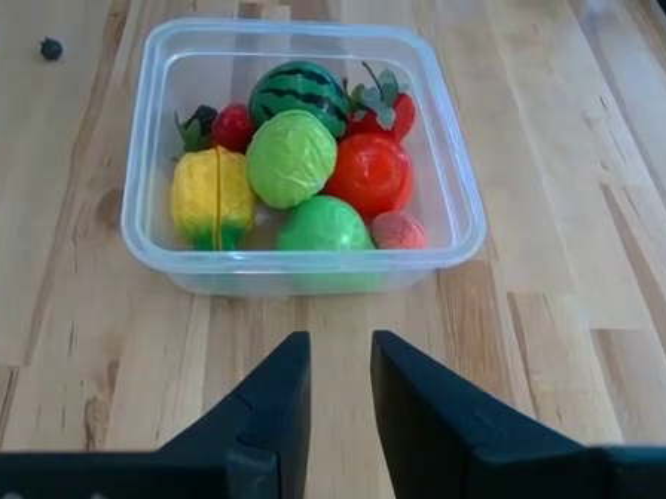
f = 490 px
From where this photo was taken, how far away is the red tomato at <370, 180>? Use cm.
Roughly 27.1 centimeters
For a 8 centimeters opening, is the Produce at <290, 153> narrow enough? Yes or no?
Yes
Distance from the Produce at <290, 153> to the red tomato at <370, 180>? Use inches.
Roughly 2.1 inches
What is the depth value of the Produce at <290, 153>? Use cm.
Roughly 24.4 centimeters
